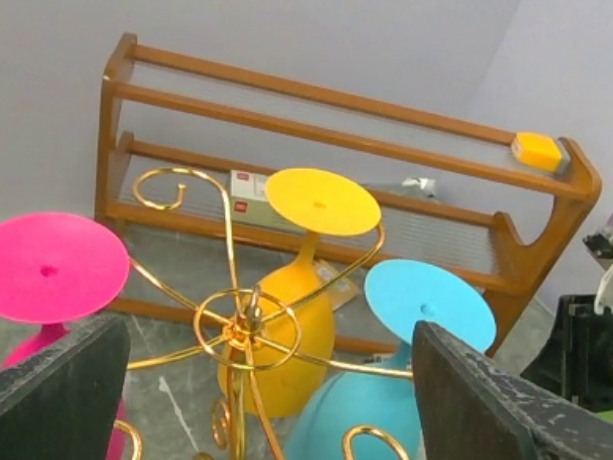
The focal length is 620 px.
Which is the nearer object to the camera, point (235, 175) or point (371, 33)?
point (235, 175)

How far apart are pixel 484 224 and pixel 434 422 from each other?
27.80 inches

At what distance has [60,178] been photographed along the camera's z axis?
801mm

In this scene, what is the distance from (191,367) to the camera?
68.8cm

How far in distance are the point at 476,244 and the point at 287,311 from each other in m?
0.497

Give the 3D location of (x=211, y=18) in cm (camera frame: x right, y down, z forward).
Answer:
(-11.7, -26.1, 76.8)

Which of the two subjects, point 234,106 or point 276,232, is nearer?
point 234,106

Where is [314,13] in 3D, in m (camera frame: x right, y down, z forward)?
(0.010, -0.289, 0.836)

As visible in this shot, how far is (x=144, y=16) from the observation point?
0.724 meters

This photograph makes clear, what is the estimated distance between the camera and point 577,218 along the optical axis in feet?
2.084

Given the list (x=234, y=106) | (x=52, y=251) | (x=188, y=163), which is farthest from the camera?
(x=188, y=163)

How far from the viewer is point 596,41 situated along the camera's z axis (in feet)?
2.953

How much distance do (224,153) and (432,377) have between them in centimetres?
72.7

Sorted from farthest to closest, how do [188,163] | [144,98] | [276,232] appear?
[188,163] → [276,232] → [144,98]

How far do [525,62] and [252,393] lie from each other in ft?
2.799

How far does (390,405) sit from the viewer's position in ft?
1.187

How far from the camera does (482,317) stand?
33.8 cm

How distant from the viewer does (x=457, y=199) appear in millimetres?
1159

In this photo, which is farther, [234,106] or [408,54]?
[408,54]

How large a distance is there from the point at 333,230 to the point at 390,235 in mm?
372

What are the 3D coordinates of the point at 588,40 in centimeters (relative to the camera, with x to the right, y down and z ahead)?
(40.9, -27.5, 90.9)

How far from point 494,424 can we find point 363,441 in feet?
0.928

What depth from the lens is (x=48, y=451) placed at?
102mm
